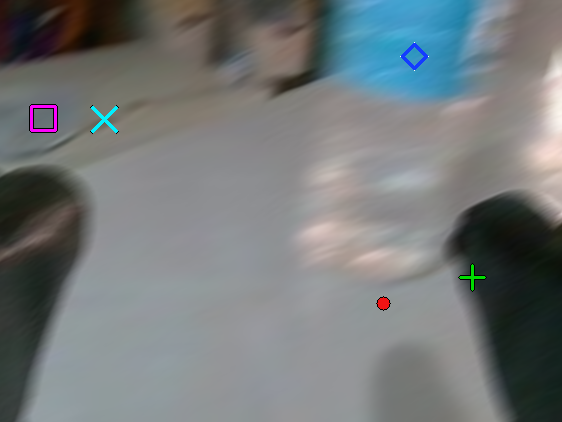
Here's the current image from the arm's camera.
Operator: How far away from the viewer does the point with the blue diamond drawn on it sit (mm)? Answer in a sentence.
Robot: Its depth is about 220mm.
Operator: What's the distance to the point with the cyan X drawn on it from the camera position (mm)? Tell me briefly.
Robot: 1032mm or so.
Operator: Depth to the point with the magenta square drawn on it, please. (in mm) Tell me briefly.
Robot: 976mm.
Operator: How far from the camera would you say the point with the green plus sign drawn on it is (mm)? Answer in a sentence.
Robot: It's 103mm away.
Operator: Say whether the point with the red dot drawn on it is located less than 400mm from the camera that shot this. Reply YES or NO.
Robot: YES
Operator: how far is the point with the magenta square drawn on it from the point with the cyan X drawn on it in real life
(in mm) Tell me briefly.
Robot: ~106mm
